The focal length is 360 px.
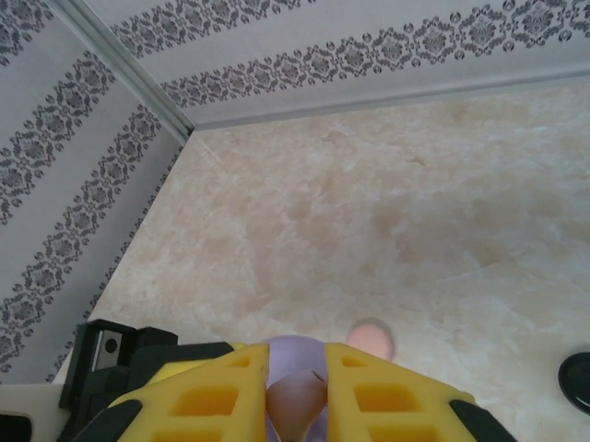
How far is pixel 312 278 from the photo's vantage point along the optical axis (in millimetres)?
471

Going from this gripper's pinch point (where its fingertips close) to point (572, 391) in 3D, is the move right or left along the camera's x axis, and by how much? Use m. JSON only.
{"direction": "right", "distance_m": 0.221}

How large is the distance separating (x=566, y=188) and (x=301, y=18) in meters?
0.416

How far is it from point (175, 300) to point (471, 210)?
1.428 ft

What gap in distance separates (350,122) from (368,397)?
56.5cm

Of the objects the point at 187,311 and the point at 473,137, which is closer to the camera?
the point at 473,137

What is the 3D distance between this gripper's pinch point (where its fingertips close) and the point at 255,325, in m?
0.394

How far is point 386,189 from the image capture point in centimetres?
49.3

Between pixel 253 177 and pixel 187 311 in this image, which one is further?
pixel 253 177

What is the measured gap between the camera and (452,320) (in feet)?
1.212

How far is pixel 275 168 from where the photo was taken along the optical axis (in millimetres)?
619

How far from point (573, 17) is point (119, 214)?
0.794 meters

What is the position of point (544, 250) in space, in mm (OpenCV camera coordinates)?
(253, 26, 365)

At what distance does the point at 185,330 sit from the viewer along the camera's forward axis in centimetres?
51.9

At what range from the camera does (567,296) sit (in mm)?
336

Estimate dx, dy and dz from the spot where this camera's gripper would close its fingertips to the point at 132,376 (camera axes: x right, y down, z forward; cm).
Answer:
(-6.0, 2.0, 3.7)

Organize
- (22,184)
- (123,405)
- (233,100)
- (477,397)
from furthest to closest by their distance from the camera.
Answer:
1. (233,100)
2. (22,184)
3. (477,397)
4. (123,405)

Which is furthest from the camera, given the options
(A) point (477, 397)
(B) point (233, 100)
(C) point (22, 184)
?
(B) point (233, 100)

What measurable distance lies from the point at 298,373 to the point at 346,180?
17.93 inches

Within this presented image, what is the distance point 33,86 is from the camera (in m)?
0.605

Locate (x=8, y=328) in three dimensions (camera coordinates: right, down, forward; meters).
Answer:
(-0.472, 0.171, 0.591)

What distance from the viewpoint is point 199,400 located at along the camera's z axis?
0.235 ft

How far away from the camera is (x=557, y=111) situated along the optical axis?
0.440 m

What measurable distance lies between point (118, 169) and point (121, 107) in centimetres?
12.9

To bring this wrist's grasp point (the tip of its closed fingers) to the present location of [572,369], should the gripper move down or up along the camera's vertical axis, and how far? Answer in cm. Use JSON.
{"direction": "down", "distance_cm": 8.4}

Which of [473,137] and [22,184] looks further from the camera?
[22,184]

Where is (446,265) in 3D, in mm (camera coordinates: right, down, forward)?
(168, 45, 402)
